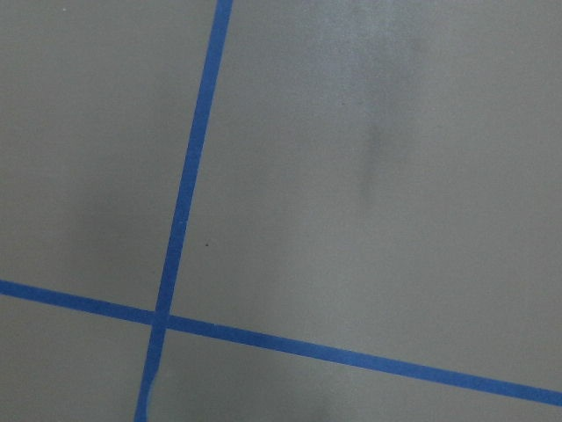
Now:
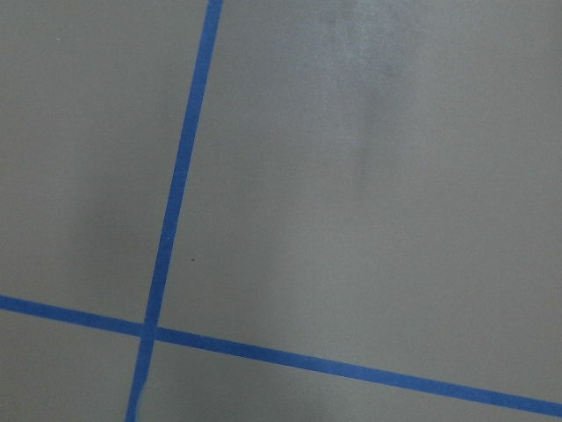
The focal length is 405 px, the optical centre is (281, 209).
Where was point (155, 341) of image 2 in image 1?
[167, 329]
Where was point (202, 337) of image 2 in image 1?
[216, 325]
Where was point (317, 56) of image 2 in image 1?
[340, 29]
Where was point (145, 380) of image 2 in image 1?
[156, 370]
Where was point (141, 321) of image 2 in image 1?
[153, 308]
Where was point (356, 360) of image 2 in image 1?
[376, 351]
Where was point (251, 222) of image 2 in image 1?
[268, 206]
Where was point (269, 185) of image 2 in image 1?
[287, 167]
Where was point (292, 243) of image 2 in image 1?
[311, 229]
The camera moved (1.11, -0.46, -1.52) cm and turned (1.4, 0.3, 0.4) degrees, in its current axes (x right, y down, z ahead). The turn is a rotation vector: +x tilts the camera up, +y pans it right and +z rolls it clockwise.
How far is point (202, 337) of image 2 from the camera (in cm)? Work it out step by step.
In image 1: (216, 325)
Lens distortion: small
Corrected for the turn = (216, 325) rotated by (-1.4, -0.3, -0.4) degrees = (214, 336)
Shift in x = 214 - 202 = 12 px
Pixels from centre = 214 - 281 = -67 px
Depth = (focal length * move right - pixels from centre * move ahead) / shift = (405 * 1.11 - (-67) * (-1.52)) / 12 = (449.55 - 101.84) / 12 = 347.71 / 12 = 29.0 cm
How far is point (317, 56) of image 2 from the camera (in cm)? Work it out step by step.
In image 1: (340, 29)
Lens distortion: small
Corrected for the turn = (340, 29) rotated by (-1.4, -0.3, -0.4) degrees = (336, 40)
Shift in x = 336 - 317 = 19 px
Pixels from centre = 336 - 281 = 55 px
Depth = (focal length * move right - pixels from centre * move ahead) / shift = (405 * 1.11 - 55 * (-1.52)) / 19 = (449.55 - (-83.6)) / 19 = 533.15 / 19 = 28.1 cm
